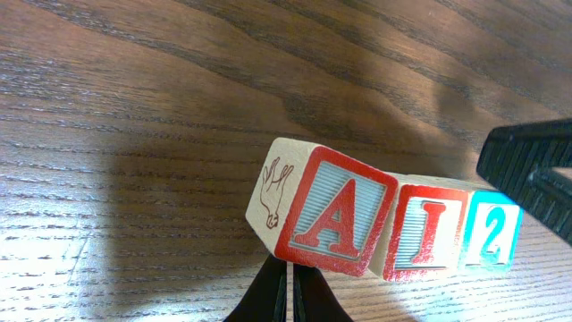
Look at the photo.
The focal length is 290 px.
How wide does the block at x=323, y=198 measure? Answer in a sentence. It measures about 0.039 m.
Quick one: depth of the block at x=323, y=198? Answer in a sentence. The camera is 0.073 m from the block at x=323, y=198.
